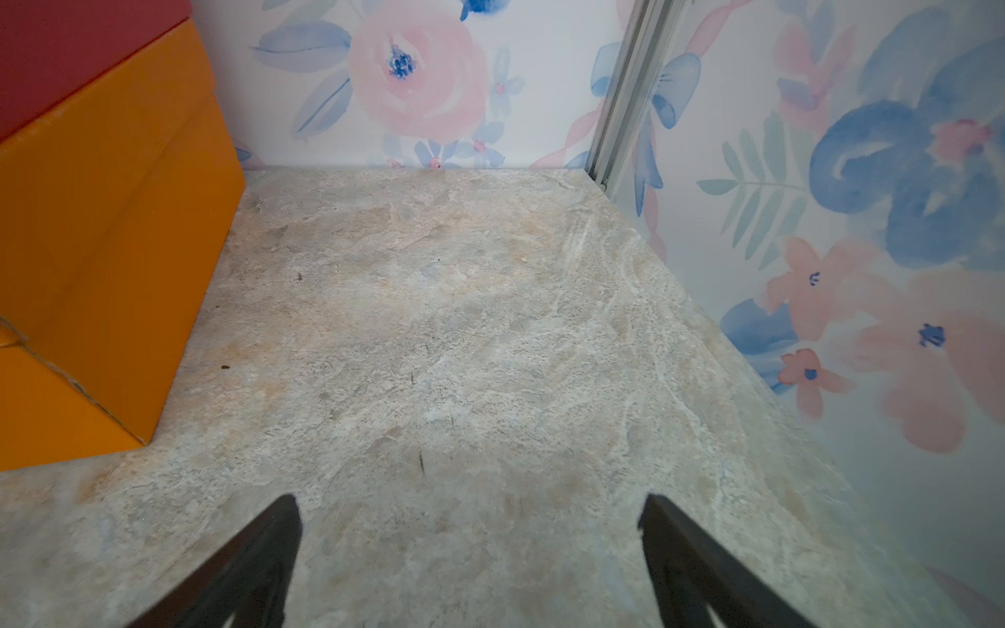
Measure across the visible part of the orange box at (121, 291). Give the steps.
Actual size ≈ 17.5 cm
Edge pixels: (121, 63), (121, 450)
Size in the image = 450 - 63 = 387 px
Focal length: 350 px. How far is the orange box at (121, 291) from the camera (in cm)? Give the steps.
Depth = focal length × actual size / size in the image = 350 × 17.5 / 387 = 15.8 cm
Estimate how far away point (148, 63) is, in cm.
19.6
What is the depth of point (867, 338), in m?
0.228
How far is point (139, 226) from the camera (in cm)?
17.8
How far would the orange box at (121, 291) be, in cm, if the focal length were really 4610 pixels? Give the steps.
Depth = focal length × actual size / size in the image = 4610 × 17.5 / 387 = 208.5 cm
